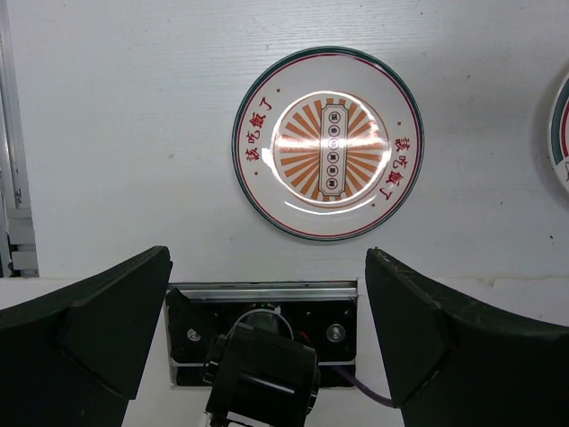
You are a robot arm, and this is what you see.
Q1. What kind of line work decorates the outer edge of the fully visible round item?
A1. Dark green and red rings

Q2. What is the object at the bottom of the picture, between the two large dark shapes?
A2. It is a black mechanical device, apparently part of the gripper, with a cable attached.

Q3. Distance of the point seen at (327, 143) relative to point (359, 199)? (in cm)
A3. Approx. 6.3 cm

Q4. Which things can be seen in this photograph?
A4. Two plates, a white surface, gripper fingers, a black device and metal rails

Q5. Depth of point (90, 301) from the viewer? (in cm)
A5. Approx. 8.8 cm

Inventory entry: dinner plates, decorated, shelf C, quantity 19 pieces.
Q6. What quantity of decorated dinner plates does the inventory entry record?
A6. The entry records a quantity of 19 pieces.

